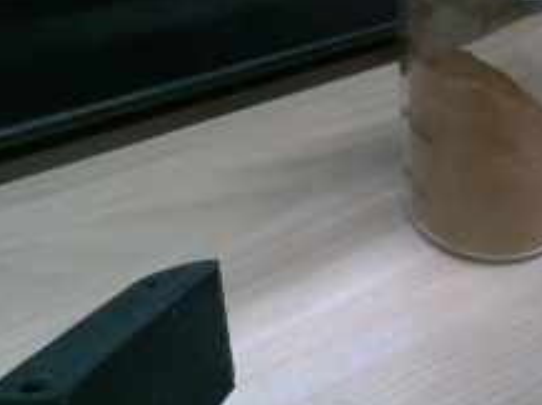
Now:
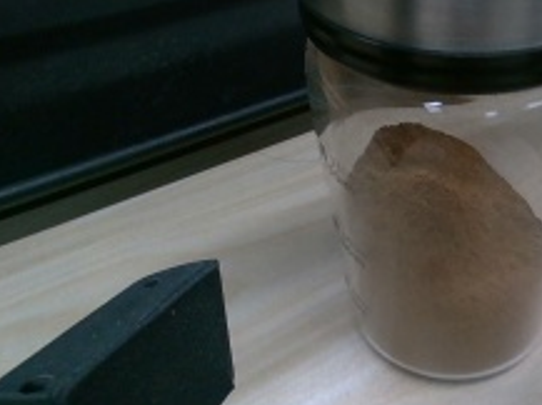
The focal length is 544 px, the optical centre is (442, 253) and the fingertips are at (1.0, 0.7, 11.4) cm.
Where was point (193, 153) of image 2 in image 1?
[252, 88]
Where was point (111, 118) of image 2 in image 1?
[178, 54]
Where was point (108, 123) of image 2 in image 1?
[177, 58]
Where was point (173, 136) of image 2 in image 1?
[231, 69]
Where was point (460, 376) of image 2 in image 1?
[501, 257]
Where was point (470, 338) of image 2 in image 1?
[510, 222]
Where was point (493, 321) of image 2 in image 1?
[529, 208]
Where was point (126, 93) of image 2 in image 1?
[189, 34]
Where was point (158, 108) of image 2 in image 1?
[221, 47]
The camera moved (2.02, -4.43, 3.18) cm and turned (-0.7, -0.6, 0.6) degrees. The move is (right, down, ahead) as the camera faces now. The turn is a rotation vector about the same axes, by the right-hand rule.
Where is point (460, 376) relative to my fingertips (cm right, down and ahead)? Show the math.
Match in image 1: (501, 257)
Lens distortion: small
Without the rotation = (501, 257) rotated by (0.7, 0.6, -0.6) degrees = (507, 250)
Shift in y = 250 - 376 = -126 px
Pixels from centre = 250 - 253 = -3 px
Depth = (focal length × move down - pixels from centre × move ahead) / shift = (544 × (-4.43) - (-3) × 3.18) / (-126) = (-2409.92 - (-9.54)) / (-126) = -2400.38 / (-126) = 19.1 cm
Right of the camera = (x - centre x) × depth / focal length = (460 - 442) × 19.1 / 544 = 0.6 cm
Down from the camera = (y - centre y) × depth / focal length = (376 - 253) × 19.1 / 544 = 4.3 cm
Offset = (right, down, depth) - fingertips = (0.6, 4.3, 19.1) - (1.0, 0.7, 11.4) = (-0.4, 3.6, 7.7) cm
Between the fingers? no
